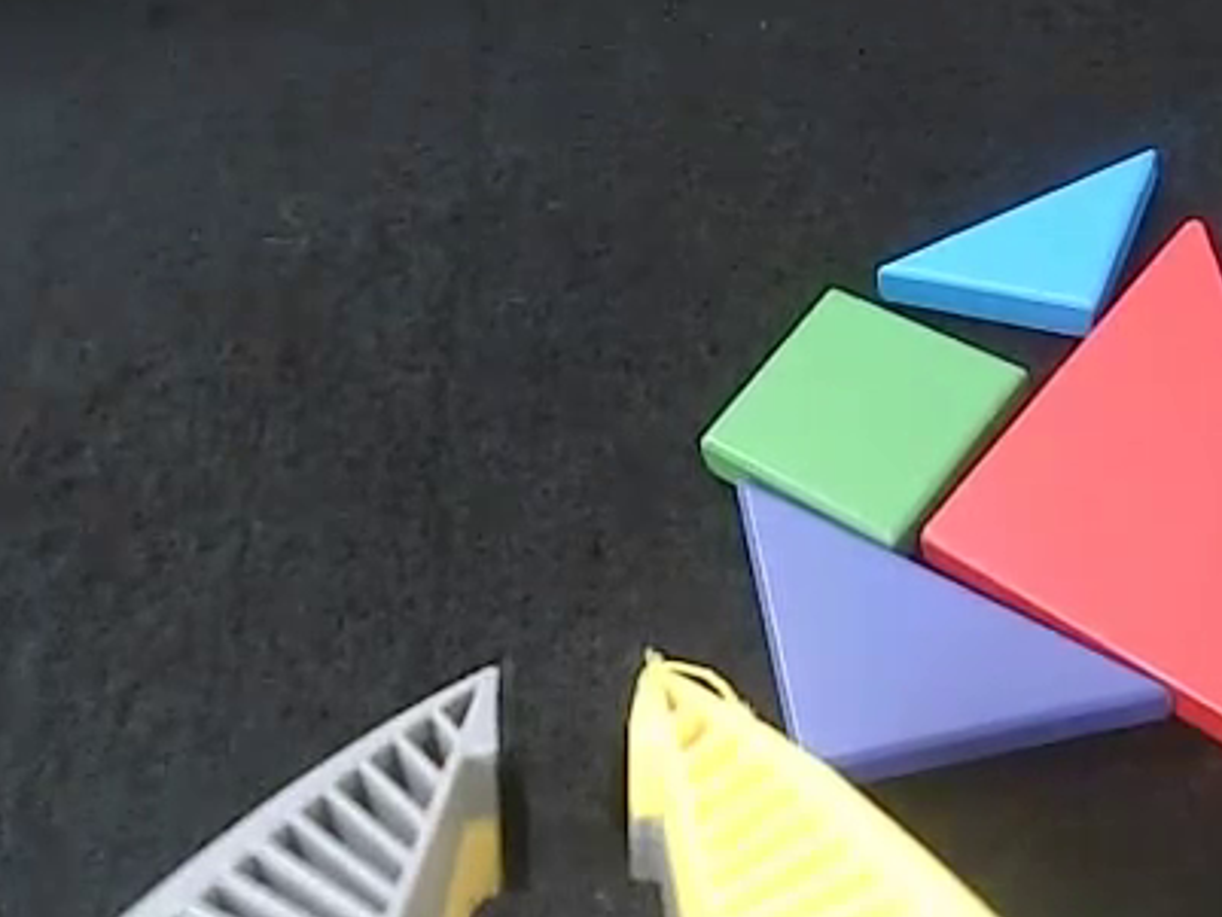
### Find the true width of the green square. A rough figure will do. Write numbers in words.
three centimetres

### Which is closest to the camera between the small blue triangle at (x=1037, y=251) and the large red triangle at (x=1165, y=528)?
the large red triangle

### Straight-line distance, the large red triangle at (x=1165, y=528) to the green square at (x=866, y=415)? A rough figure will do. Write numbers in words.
four centimetres

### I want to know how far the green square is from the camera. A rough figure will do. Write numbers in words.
twenty centimetres

